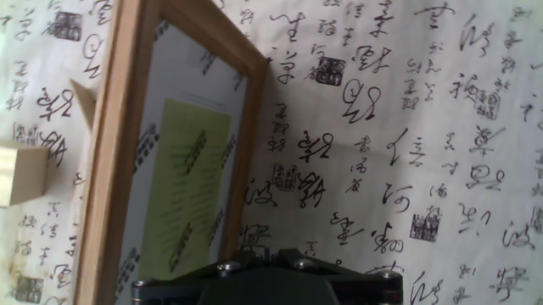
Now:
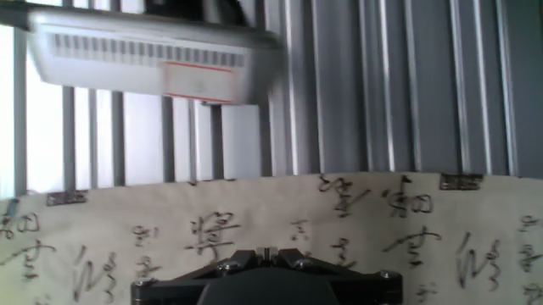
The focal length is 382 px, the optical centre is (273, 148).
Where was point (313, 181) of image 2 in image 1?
out of view
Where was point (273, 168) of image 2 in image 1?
out of view
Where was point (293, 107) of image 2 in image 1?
out of view
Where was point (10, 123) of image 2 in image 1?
out of view
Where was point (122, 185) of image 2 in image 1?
out of view
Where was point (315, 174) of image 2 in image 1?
out of view
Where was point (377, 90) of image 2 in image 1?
out of view
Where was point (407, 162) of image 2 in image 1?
out of view
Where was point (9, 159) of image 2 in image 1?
out of view
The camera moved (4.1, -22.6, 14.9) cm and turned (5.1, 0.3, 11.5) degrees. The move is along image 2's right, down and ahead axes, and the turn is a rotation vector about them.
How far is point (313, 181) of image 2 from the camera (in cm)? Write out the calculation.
In image 1: out of view, so can't triangulate
Estimated depth ≈ 30.5 cm
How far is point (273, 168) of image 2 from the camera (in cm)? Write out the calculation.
In image 1: out of view, so can't triangulate
Estimated depth ≈ 31.3 cm
